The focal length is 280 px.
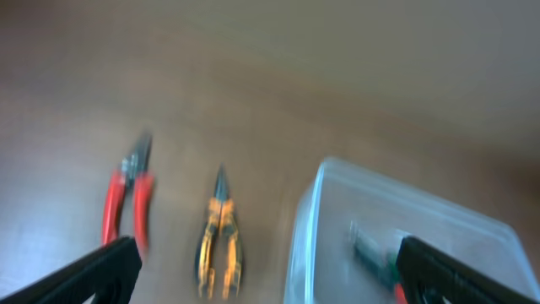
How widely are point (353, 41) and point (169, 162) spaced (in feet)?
1.396

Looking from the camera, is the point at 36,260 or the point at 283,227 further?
the point at 283,227

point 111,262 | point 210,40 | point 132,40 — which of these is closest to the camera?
point 111,262

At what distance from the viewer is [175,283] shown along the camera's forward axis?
1.005ft

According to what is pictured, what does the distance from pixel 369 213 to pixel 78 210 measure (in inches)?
15.23

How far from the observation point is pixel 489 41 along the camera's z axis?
1.693 ft

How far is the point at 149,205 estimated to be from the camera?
34.6 centimetres

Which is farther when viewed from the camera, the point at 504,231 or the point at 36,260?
the point at 504,231

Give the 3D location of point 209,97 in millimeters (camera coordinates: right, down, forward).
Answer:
(-110, -99, 492)

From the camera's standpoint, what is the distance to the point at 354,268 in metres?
0.385

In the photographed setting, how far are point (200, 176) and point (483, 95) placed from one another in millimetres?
640

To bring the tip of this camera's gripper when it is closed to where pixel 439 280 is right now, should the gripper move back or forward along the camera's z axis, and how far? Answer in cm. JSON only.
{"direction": "back", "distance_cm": 2.2}

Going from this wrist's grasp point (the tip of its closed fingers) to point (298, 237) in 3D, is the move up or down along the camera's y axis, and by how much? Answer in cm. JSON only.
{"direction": "down", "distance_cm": 7.3}

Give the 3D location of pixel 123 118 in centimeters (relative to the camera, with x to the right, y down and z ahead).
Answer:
(-22.1, -5.1, 40.9)

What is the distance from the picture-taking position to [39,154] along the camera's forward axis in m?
0.339

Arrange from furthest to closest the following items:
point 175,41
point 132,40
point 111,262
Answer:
1. point 175,41
2. point 132,40
3. point 111,262

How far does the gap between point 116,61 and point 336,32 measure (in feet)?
1.354

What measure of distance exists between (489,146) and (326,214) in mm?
585

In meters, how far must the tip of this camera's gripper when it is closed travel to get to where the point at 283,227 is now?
0.304

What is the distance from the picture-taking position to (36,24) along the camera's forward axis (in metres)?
0.462

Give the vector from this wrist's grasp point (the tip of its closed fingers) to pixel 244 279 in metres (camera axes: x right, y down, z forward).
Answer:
(-0.031, 0.121, 0.237)

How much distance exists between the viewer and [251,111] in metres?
0.504

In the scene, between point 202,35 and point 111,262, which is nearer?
point 111,262

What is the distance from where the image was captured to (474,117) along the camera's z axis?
660 mm

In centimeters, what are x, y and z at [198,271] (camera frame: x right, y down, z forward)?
(-8.5, 13.9, 32.1)

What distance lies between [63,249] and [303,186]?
319 millimetres

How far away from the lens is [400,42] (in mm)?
541
